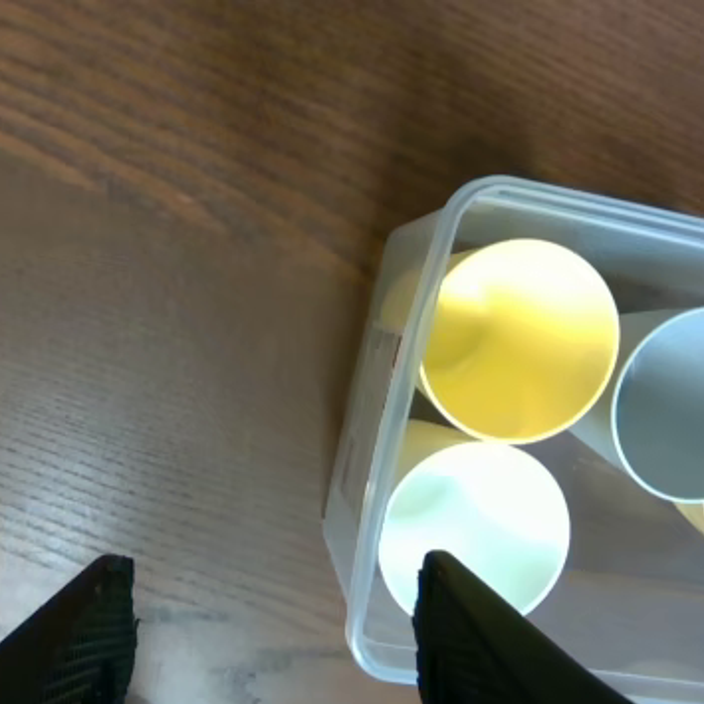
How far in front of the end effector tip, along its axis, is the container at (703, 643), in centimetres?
18.8 centimetres.

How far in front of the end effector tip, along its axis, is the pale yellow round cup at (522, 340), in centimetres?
18.9 centimetres.

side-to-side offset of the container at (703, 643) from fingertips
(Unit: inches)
Right: 10.0 inches.

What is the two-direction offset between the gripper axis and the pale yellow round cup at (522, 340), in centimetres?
Right: 11.6 centimetres / down: 4.6 centimetres.

